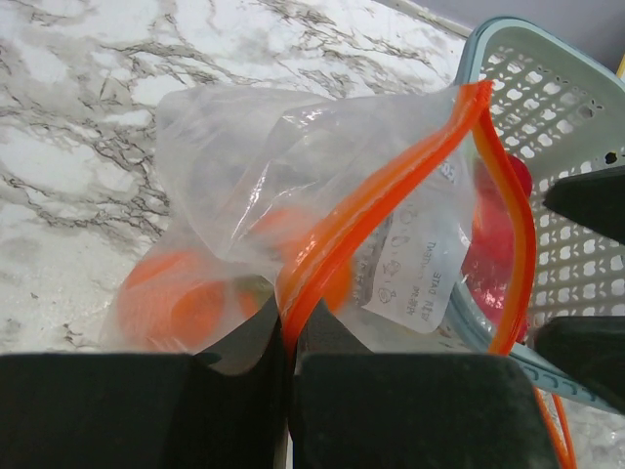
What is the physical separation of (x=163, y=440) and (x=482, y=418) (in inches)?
0.98

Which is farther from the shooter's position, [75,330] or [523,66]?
[523,66]

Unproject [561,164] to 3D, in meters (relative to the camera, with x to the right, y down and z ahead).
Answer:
(0.250, -0.077, 0.387)

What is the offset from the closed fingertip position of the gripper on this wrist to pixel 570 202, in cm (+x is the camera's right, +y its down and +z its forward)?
(11.9, -3.5, 1.7)

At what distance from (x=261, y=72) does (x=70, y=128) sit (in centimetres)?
20.0

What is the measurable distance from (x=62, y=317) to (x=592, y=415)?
558 millimetres

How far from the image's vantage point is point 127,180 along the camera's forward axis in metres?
0.340

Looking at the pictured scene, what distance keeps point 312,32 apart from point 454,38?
0.766 feet

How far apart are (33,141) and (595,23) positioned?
29.30 inches

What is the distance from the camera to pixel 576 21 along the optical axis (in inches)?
22.39

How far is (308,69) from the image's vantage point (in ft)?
1.471

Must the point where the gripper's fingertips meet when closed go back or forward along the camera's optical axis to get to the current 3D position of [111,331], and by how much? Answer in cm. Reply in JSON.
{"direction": "forward", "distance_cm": 15.0}

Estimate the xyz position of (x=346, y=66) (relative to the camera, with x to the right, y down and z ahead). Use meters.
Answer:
(0.037, -0.213, 0.471)

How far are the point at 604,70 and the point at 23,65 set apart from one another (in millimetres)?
514

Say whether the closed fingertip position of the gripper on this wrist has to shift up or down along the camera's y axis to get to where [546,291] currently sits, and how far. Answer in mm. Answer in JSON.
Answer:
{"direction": "down", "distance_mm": 33}

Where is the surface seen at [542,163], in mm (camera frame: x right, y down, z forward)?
(240, -81, 402)

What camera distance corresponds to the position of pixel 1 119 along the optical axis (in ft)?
1.048

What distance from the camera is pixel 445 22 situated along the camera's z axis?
1.874 ft

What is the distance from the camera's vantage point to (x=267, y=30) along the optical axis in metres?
0.445

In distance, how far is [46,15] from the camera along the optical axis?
14.16 inches

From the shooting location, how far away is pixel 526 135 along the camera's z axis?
1.298 feet

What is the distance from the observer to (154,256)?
1.053 ft

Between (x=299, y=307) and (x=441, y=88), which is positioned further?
(x=441, y=88)

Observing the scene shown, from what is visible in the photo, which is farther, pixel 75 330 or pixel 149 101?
pixel 149 101

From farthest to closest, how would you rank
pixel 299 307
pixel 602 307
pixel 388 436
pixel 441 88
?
pixel 441 88 > pixel 602 307 > pixel 299 307 > pixel 388 436

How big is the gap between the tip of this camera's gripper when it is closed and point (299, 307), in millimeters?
43

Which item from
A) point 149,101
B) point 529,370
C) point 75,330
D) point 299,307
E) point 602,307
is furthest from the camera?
point 149,101
